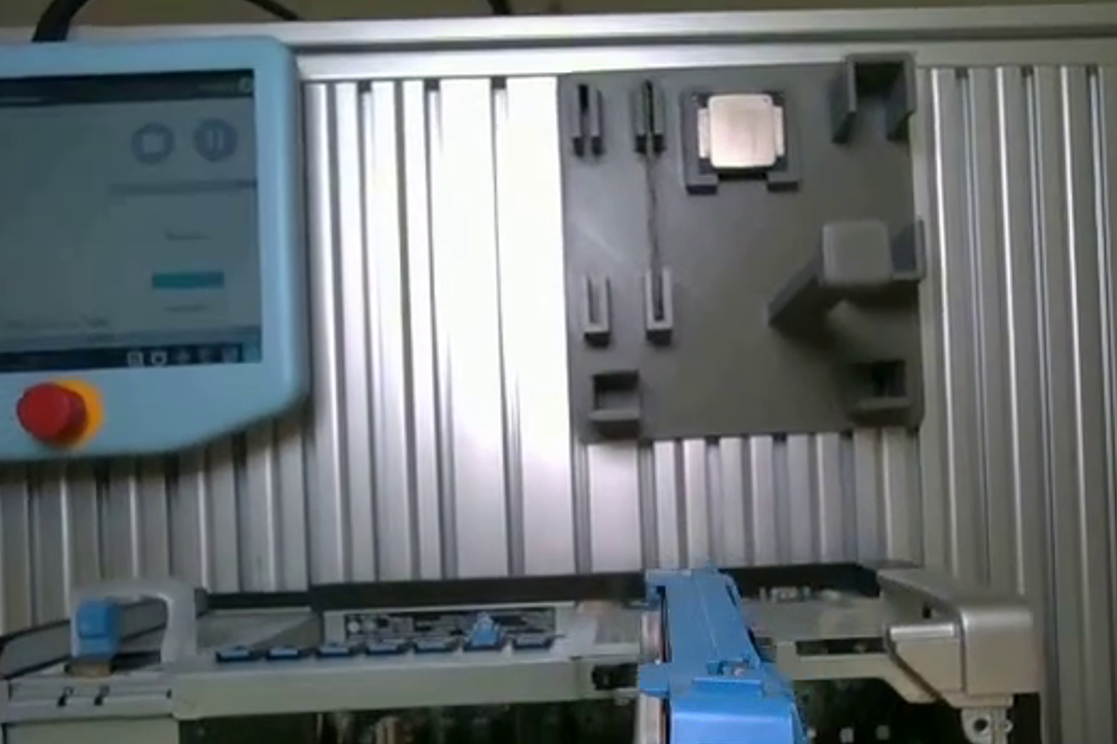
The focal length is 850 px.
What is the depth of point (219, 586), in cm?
48.6
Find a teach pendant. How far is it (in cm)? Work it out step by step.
Pixel: (116, 229)
Endpoints: (124, 44), (133, 454)
Apparent span = √((133 − 124)² + (454 − 44)²) = 410 px
Actual span ≈ 22.5 cm
Depth = focal length × actual span ÷ apparent span = 850 × 22.5 ÷ 410 = 46.6 cm
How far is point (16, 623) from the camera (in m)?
0.490
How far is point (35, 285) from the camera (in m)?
0.458
